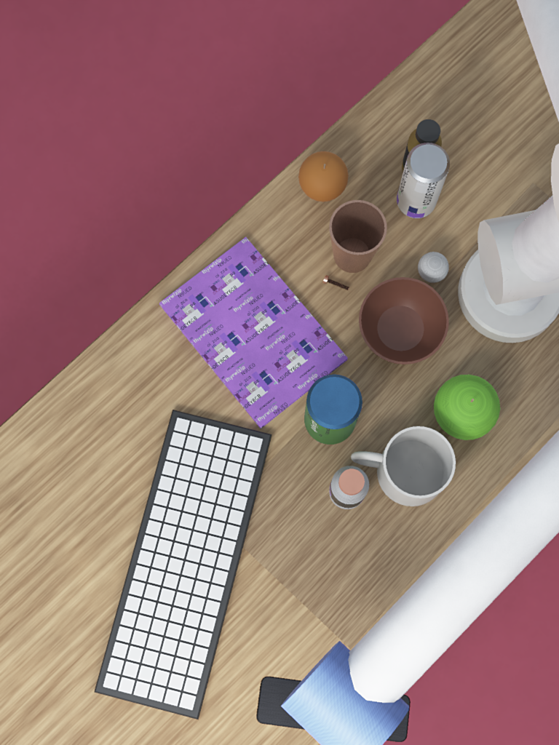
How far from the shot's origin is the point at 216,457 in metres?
1.52

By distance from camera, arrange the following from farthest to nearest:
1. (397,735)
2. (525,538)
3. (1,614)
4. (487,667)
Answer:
(487,667) → (1,614) → (397,735) → (525,538)

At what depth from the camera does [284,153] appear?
2534 mm

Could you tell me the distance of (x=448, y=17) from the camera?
2.60 metres

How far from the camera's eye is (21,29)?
8.509 feet

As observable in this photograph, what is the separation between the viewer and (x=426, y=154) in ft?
4.88

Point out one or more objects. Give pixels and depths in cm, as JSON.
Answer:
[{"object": "can", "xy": [332, 409], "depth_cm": 142.8}, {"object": "bottle", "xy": [349, 487], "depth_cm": 143.6}]

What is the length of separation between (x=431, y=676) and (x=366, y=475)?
970 mm

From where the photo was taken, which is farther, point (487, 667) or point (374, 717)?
point (487, 667)

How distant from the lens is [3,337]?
8.025ft

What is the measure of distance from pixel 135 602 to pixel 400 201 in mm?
613

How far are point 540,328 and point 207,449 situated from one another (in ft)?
1.47

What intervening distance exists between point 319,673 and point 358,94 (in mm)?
1731

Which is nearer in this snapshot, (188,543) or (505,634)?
(188,543)

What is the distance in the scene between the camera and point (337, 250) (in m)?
1.51

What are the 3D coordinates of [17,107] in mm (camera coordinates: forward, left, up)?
(2554, 551, 558)

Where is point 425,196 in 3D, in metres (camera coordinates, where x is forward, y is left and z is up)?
(1.526, -0.183, 0.222)

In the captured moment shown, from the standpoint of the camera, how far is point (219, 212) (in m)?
2.51
